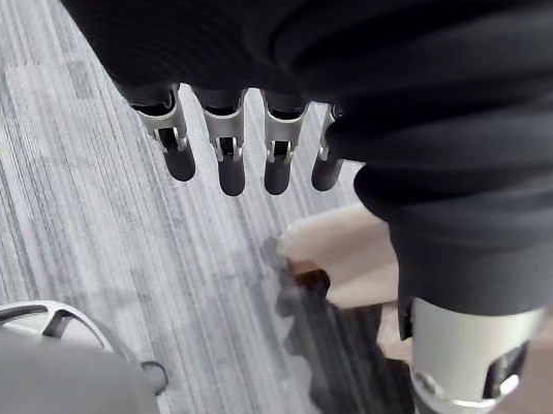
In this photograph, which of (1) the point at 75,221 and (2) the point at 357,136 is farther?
(1) the point at 75,221

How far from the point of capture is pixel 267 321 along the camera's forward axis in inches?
23.27

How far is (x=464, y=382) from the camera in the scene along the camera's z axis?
7.1 cm

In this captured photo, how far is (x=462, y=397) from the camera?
0.073 meters

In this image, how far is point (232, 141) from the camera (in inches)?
6.41

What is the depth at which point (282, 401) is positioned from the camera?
1.841ft

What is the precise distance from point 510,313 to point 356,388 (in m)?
0.650

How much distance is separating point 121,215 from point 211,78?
1.780 ft

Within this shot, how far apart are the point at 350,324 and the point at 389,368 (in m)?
0.125

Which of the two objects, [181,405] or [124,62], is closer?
[124,62]

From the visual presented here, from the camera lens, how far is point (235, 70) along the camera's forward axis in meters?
0.084

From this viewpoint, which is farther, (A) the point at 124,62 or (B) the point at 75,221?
(B) the point at 75,221

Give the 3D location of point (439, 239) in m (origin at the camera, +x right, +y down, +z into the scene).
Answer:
(0.031, 0.006, 0.058)

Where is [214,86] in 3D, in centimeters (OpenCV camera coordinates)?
(-1.8, -3.5, 9.5)

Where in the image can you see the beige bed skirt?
[339, 251]

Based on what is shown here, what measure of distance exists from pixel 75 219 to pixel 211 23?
1.894ft

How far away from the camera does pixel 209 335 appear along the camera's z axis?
557 mm

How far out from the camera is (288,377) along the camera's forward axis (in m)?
0.574
